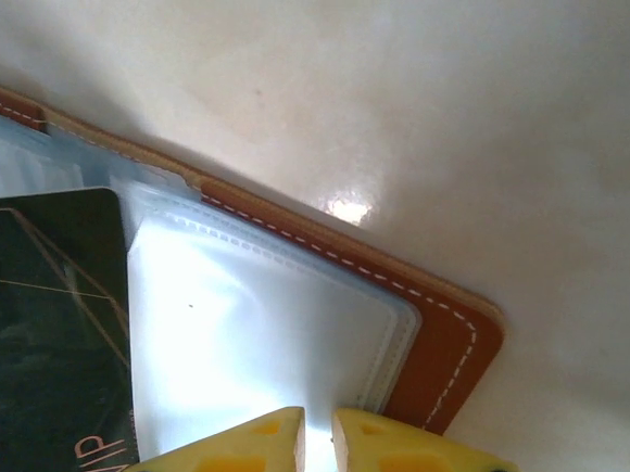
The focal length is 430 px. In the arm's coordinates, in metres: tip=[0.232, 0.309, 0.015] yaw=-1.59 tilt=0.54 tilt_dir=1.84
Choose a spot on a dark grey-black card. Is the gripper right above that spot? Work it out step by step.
Dark grey-black card: pixel (43, 326)
Spot straight below the gripper: (323, 425)
Offset right in the picture ≈ -0.051 m
Offset up in the picture ≈ 0.024 m
Picture right, in the arm's axes = (cos(yaw), sin(yaw)) = (cos(-1.59), sin(-1.59)) = (-0.019, -1.000)
Picture up, in the arm's axes = (-sin(yaw), cos(yaw)) = (1.000, -0.019)
Move = offset right × picture right + offset up × picture up = -0.051 × (-0.019, -1.000) + 0.024 × (1.000, -0.019) = (0.025, 0.051) m
Target = tip + move = (0.232, 0.309) + (0.025, 0.051) = (0.257, 0.360) m
Distance to move = √(0.025² + 0.051²) = 0.057 m
Lined up (within 0.02 m)? 0.057 ≥ 0.02, so no
